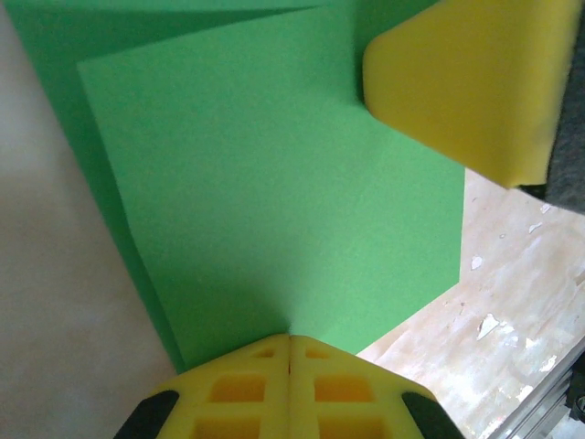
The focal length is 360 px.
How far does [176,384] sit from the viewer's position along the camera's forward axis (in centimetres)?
6.7

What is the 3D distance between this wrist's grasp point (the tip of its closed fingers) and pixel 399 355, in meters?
0.05

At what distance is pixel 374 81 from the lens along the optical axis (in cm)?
7.3

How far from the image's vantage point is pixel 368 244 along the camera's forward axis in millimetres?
97

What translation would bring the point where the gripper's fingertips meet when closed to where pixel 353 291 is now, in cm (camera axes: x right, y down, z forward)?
(1.8, -1.5, 0.6)

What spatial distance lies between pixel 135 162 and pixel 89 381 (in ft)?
0.14

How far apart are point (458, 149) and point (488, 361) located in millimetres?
151

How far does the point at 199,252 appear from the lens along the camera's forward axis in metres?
0.07

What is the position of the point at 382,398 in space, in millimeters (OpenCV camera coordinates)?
(17, 31, 62)

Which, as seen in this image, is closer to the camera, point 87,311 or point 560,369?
point 87,311

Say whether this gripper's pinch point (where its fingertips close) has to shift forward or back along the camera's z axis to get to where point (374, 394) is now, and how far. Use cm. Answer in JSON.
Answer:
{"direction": "back", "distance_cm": 2.9}

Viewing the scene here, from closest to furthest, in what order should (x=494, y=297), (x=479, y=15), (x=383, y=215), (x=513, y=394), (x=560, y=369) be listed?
(x=479, y=15), (x=383, y=215), (x=494, y=297), (x=513, y=394), (x=560, y=369)

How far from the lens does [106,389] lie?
0.233 feet

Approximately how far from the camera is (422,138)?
6.9 cm

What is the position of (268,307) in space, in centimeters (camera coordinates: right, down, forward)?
(-0.4, 2.0, 8.5)

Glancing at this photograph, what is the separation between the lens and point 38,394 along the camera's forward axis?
6.4cm

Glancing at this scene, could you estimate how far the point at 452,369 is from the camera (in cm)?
15.2

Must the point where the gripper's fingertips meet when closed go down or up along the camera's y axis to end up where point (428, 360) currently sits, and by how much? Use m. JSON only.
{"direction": "down", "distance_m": 0.019}

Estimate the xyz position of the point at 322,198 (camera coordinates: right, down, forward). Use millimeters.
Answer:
(8, -5, 83)

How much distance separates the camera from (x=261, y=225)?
3.02 inches

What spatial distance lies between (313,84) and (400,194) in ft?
0.13

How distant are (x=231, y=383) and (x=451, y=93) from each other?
67mm

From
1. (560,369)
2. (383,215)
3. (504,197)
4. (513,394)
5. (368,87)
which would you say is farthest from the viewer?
(560,369)

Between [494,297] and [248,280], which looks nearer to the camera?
[248,280]

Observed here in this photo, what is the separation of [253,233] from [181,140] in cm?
2.4

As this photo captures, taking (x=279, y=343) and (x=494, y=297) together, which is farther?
(x=494, y=297)
